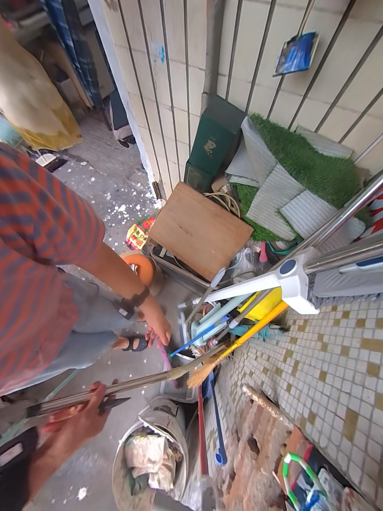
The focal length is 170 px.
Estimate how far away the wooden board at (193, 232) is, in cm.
73.4
